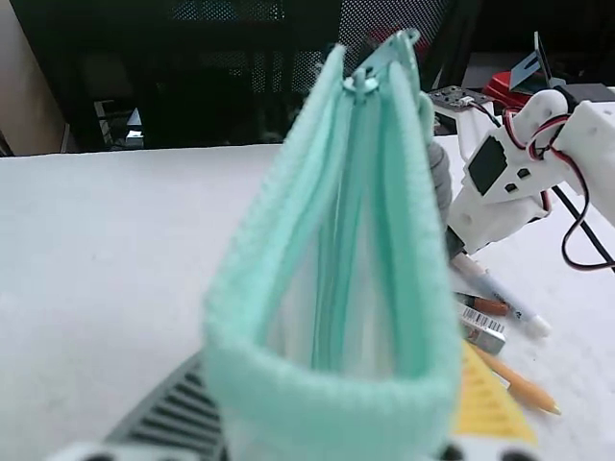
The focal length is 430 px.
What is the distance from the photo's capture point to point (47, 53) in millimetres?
1199

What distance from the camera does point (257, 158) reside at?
1.531 feet

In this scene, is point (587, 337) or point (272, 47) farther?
point (272, 47)

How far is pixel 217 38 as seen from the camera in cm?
53.6

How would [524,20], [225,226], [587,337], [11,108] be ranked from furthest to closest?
[524,20] → [11,108] → [225,226] → [587,337]

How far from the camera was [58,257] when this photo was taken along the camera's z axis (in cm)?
33.6

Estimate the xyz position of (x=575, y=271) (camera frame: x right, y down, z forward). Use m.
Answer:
(0.225, 0.033, 0.367)

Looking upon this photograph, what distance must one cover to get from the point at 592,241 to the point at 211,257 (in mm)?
341

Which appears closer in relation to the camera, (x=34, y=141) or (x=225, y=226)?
(x=225, y=226)

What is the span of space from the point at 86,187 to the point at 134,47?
218 millimetres

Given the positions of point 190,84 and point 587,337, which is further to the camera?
point 190,84

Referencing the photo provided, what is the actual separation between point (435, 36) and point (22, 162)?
0.51 m

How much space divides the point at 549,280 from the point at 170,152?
15.03 inches

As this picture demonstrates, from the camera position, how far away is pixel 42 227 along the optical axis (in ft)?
1.19

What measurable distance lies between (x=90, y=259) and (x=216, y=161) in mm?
169

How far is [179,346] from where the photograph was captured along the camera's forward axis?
28.4 centimetres

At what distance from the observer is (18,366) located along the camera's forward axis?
10.46 inches

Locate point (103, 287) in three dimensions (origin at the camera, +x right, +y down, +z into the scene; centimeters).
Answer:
(-14.9, 4.0, 31.7)

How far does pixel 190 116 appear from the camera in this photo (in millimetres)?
604

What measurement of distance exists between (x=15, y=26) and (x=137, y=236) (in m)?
1.08

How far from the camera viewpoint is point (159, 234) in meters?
0.36

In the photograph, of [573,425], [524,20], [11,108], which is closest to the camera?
[573,425]

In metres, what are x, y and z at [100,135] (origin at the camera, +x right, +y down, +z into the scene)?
(-0.666, -0.311, 1.400)
